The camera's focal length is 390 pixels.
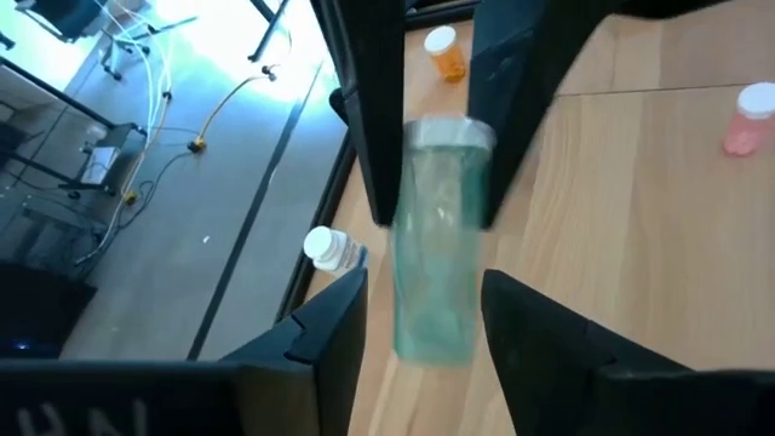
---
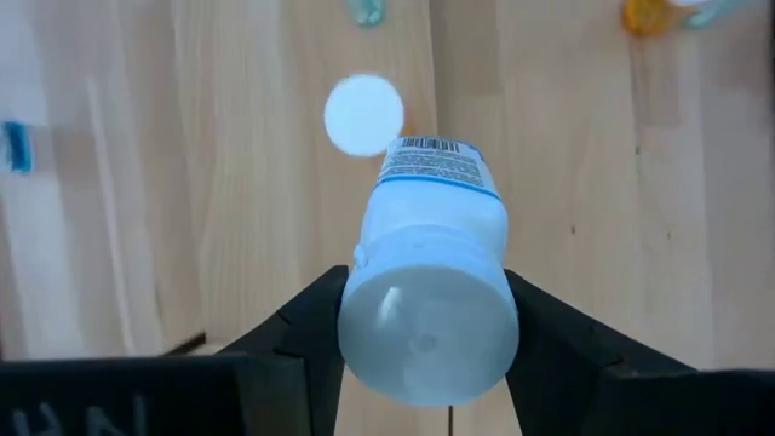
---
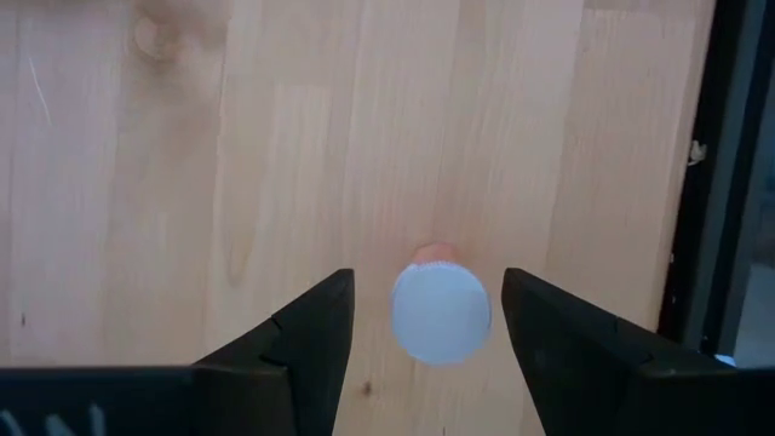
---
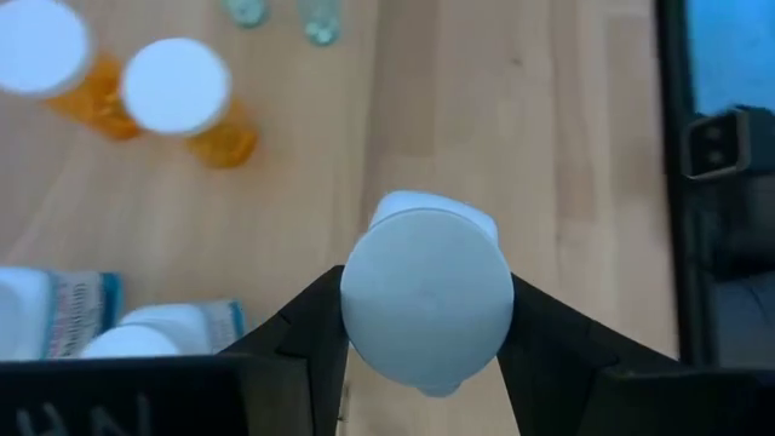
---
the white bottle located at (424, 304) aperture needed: 3.8 centimeters
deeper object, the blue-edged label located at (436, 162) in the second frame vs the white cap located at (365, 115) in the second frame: the white cap
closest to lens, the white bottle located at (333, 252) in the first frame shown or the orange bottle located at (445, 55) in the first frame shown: the white bottle
